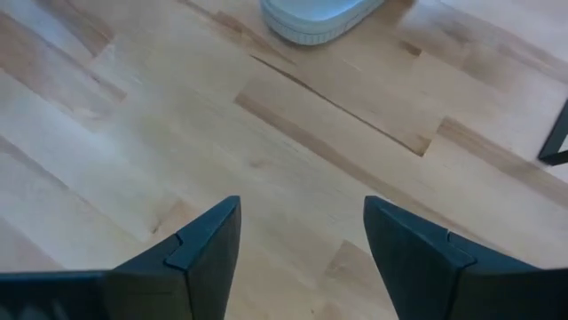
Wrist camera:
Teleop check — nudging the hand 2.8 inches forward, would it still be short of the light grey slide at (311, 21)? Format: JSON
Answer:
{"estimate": true}
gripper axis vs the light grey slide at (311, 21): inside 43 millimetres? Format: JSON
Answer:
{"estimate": false}
